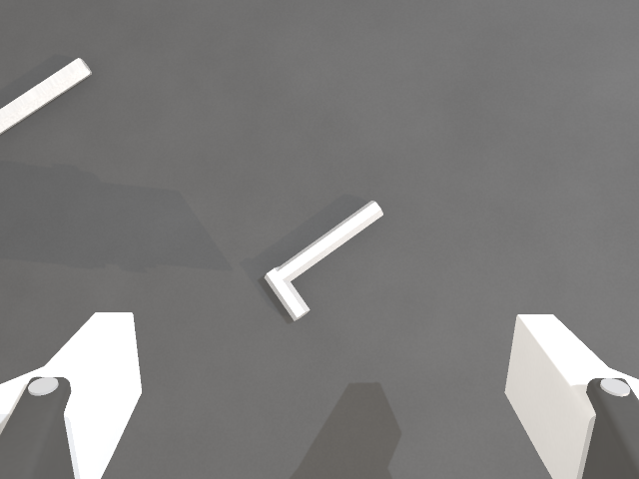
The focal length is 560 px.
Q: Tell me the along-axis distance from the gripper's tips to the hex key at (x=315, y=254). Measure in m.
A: 0.060
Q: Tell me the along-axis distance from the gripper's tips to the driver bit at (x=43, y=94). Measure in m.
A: 0.101
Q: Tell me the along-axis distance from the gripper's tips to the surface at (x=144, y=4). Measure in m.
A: 0.122
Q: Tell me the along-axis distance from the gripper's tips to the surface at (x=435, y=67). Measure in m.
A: 0.096
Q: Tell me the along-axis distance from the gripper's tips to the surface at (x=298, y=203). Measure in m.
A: 0.076
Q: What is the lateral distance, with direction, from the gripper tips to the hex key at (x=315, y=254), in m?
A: left: 0.002
